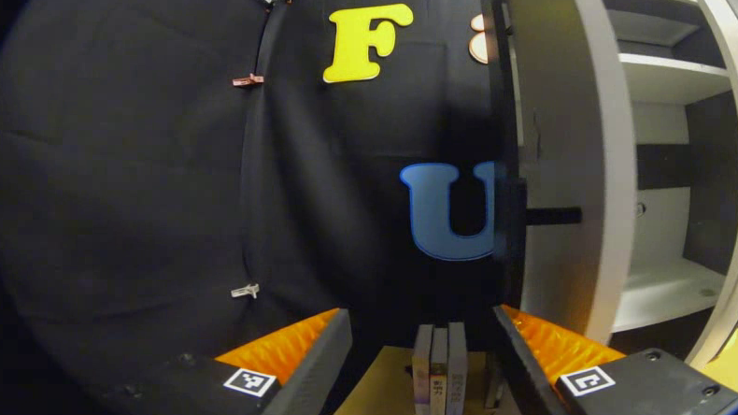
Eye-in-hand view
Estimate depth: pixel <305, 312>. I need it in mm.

956 mm or so.

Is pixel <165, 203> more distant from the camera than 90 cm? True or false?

false

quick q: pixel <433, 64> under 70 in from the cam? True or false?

true

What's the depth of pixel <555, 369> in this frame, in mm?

Around 76 mm.

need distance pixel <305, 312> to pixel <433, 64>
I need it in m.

I'd say 1.008 m.

